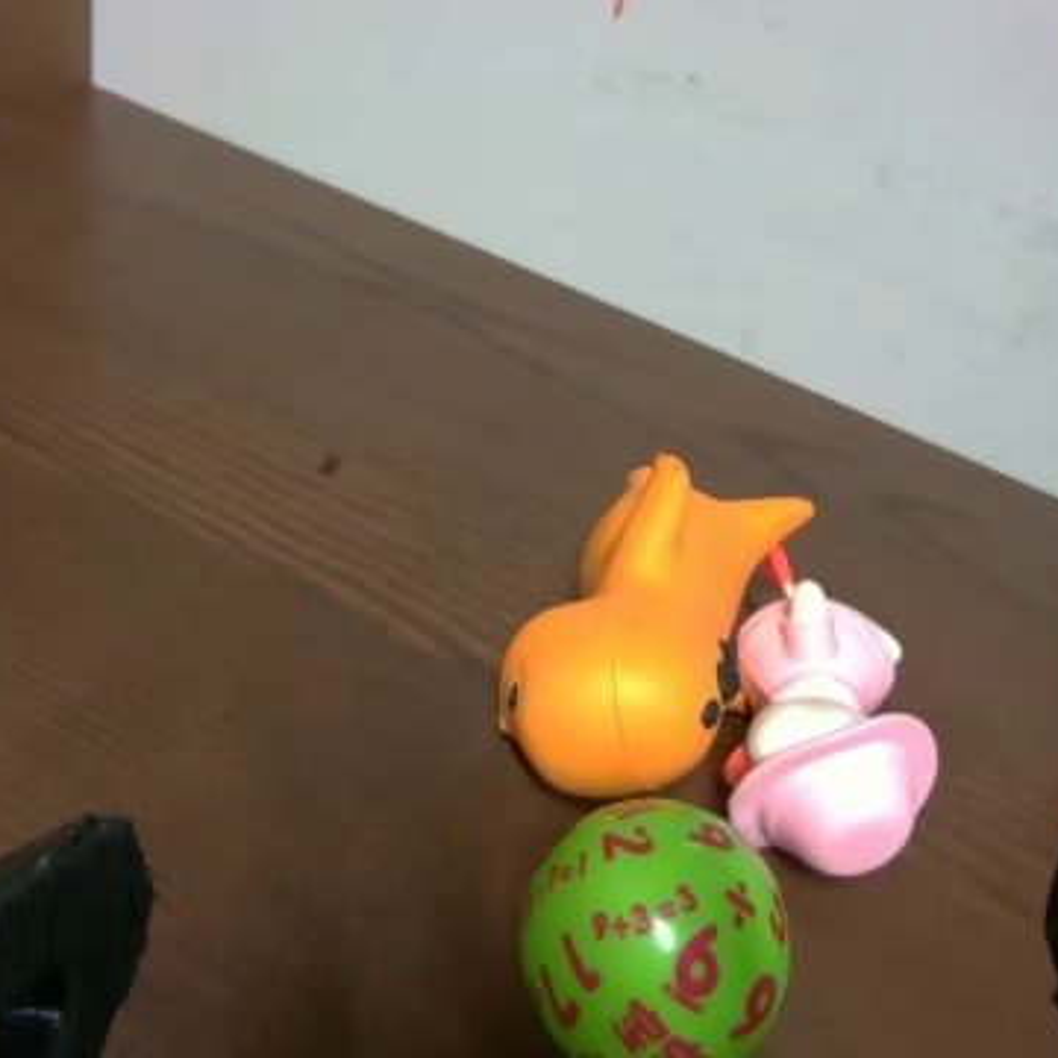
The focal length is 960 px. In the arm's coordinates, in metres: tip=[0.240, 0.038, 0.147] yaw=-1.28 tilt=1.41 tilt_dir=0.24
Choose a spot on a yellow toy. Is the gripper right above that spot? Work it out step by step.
Yellow toy: pixel (618, 689)
Where the gripper would land: below the picture
Error right in the picture ≈ 0.044 m
Error up in the picture ≈ 0.139 m
Picture right, in the arm's axes = (cos(yaw), sin(yaw)) = (cos(-1.28), sin(-1.28)) = (0.287, -0.958)
Picture up, in the arm's axes = (-sin(yaw), cos(yaw)) = (0.958, 0.287)
Move = error right × picture right + error up × picture up = 0.044 × (0.287, -0.958) + 0.139 × (0.958, 0.287) = (0.146, -0.002) m
New position = tip + move = (0.240, 0.038) + (0.146, -0.002) = (0.386, 0.036) m
Length of the move = √(0.146² + (-0.002)²) = 0.146 m
Lined up (within 0.02 m)? 0.146 ≥ 0.02, so no
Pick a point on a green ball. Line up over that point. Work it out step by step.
Green ball: pixel (656, 953)
Where the gripper would land: below the picture
Error right in the picture ≈ 0.050 m
Error up in the picture ≈ 0.059 m
Picture right, in the arm's axes = (cos(yaw), sin(yaw)) = (cos(-1.28), sin(-1.28)) = (0.287, -0.958)
Picture up, in the arm's axes = (-sin(yaw), cos(yaw)) = (0.958, 0.287)
Move = error right × picture right + error up × picture up = 0.050 × (0.287, -0.958) + 0.059 × (0.958, 0.287) = (0.071, -0.031) m
New position = tip + move = (0.240, 0.038) + (0.071, -0.031) = (0.311, 0.007) m
Length of the move = √(0.071² + (-0.031)²) = 0.077 m
Lined up before the move (within 0.02 m)? 0.077 ≥ 0.02, so no
